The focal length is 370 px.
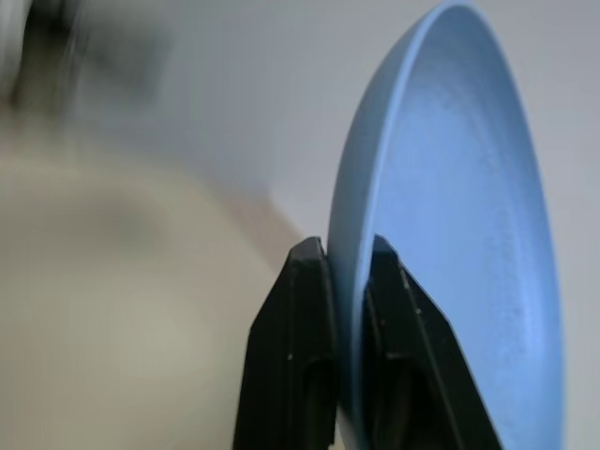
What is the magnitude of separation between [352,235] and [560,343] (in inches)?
8.11

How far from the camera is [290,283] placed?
0.07m

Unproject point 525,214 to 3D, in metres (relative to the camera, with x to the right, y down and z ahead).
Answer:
(0.130, -0.006, 0.207)

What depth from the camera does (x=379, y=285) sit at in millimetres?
67

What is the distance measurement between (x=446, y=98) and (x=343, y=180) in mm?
93

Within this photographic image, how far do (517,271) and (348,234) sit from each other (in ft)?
0.58

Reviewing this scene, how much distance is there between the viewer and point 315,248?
7.8 centimetres

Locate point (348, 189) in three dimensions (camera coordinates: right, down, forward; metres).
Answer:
(0.011, -0.007, 0.076)

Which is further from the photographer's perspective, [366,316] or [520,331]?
[520,331]

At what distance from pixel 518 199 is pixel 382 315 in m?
0.18

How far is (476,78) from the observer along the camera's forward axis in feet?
0.51

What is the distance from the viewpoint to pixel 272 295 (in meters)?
0.07

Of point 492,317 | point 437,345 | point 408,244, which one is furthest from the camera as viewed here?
point 492,317

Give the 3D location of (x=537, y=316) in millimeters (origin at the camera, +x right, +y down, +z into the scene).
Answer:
(138, 52, 207)

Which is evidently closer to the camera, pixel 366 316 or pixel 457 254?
pixel 366 316

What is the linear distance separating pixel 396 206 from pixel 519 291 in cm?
12.7

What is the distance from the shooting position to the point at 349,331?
68 millimetres

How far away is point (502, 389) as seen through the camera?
0.18 meters

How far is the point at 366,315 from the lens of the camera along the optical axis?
0.07m

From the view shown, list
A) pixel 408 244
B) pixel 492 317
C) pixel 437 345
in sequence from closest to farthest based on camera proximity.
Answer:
pixel 437 345 < pixel 408 244 < pixel 492 317

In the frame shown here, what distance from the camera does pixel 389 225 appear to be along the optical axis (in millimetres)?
123
